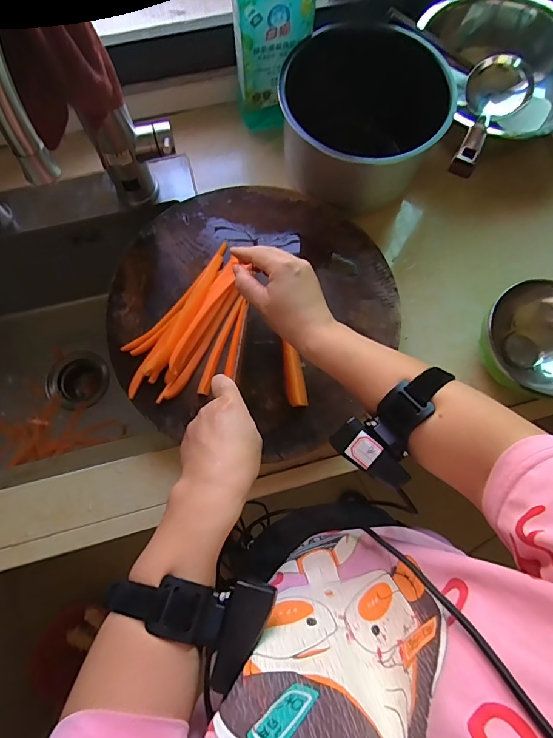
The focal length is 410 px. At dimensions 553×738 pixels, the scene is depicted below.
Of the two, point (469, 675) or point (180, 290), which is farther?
point (180, 290)

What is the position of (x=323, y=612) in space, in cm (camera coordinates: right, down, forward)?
(3.8, 19.5, 32.7)

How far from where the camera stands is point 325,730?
0.695 feet

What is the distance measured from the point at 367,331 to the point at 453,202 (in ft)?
0.789

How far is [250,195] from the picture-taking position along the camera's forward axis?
0.565m

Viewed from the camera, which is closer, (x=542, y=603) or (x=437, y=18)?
(x=542, y=603)

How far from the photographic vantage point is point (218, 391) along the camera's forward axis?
389 millimetres

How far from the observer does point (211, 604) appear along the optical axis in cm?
29.4

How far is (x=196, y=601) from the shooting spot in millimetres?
281

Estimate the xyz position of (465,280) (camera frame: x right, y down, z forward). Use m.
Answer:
(0.269, -0.126, 0.581)

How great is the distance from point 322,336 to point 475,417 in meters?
0.147

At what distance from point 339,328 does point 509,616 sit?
25.0 cm

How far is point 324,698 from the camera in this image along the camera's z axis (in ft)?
0.763

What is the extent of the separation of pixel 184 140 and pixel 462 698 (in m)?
0.705

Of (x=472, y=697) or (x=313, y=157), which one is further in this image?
(x=313, y=157)

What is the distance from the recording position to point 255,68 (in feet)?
1.765

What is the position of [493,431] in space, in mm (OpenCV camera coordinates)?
(161, 46, 303)

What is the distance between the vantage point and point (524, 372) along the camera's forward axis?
511 millimetres

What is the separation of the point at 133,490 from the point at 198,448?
19.9cm

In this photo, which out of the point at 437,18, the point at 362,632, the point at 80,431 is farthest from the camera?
the point at 80,431

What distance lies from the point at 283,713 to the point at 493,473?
0.202 meters

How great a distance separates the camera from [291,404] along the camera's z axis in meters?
0.482

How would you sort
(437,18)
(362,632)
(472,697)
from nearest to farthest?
1. (472,697)
2. (362,632)
3. (437,18)
